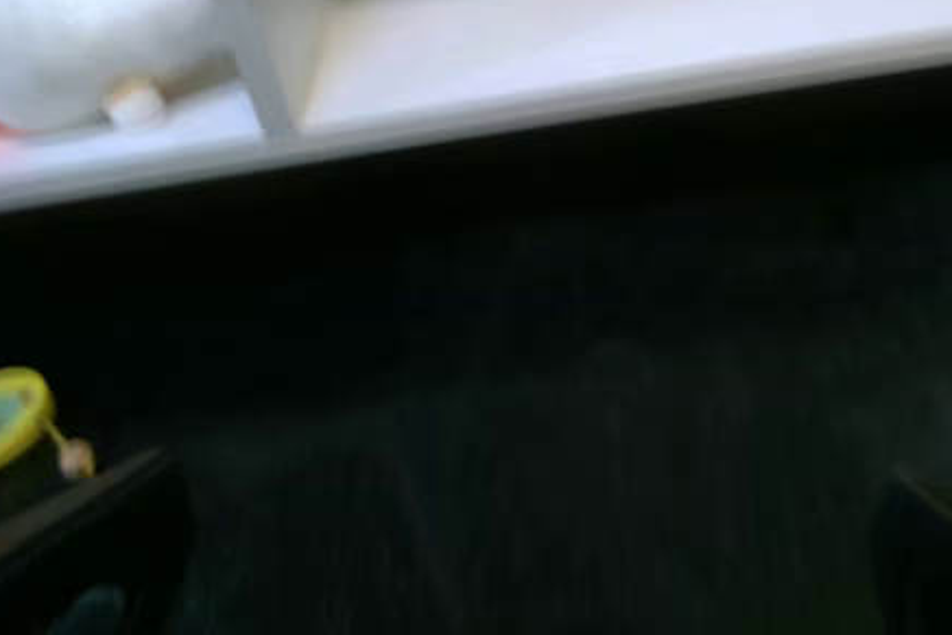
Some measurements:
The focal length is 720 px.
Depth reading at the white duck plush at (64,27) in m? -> 0.272
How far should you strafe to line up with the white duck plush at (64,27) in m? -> 0.194 left
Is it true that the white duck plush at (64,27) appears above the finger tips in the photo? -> yes
